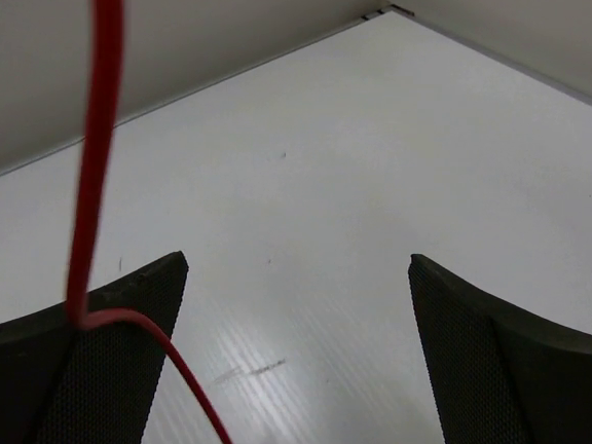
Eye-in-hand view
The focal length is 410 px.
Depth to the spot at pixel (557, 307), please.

Somewhere near 26.7 cm.

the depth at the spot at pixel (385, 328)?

The depth is 27.0 cm.

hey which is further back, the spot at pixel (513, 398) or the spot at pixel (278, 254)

The spot at pixel (278, 254) lies farther out.

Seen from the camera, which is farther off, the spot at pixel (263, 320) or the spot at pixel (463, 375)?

The spot at pixel (263, 320) lies farther out.

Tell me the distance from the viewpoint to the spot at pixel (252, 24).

50.7 cm.

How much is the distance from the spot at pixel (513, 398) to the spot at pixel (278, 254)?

Estimated: 24.9 cm.

